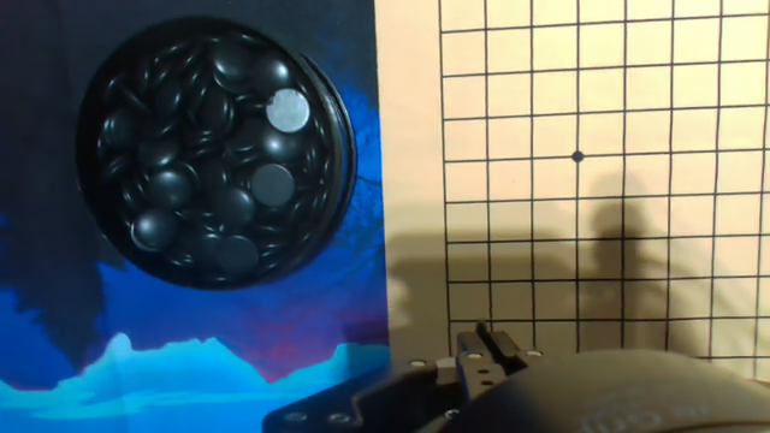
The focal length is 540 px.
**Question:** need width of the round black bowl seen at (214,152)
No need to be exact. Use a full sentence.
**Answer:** The round black bowl seen at (214,152) is roughly 14 cm across.

